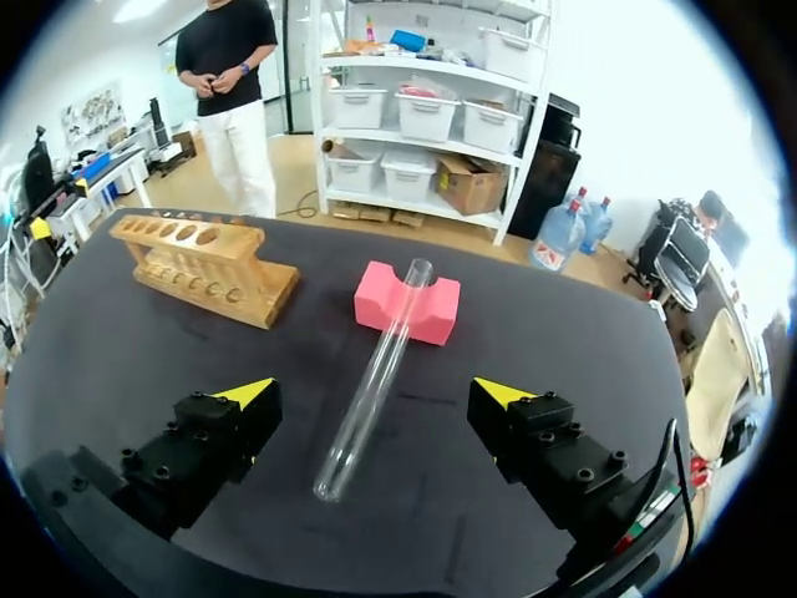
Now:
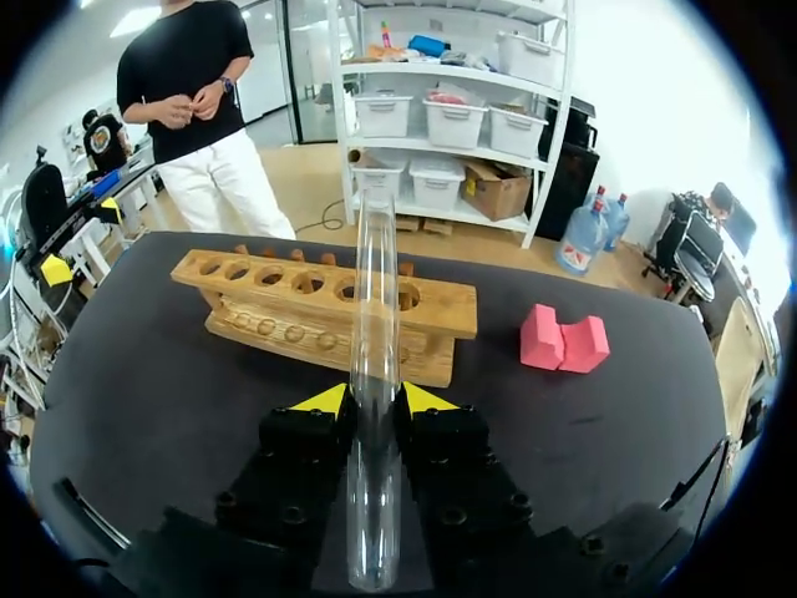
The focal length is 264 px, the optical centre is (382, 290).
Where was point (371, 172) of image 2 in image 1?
[344, 162]
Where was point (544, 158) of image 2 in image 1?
[519, 155]
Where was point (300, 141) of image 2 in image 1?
[290, 131]
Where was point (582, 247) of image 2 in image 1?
[555, 246]
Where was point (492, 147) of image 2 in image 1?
[464, 141]
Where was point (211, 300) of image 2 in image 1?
[134, 253]
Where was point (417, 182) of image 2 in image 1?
[388, 174]
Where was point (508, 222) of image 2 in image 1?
[480, 217]
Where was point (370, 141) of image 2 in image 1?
[344, 132]
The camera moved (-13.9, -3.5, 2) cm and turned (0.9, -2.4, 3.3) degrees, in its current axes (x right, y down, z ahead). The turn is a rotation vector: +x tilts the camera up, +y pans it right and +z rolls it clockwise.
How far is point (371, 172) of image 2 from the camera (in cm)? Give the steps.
In image 1: (344, 162)
Lens distortion: too large to triangulate
Depth ≈ 138.4 cm
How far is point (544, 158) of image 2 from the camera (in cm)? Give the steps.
In image 1: (519, 155)
Lens distortion: too large to triangulate
Depth ≈ 112.0 cm
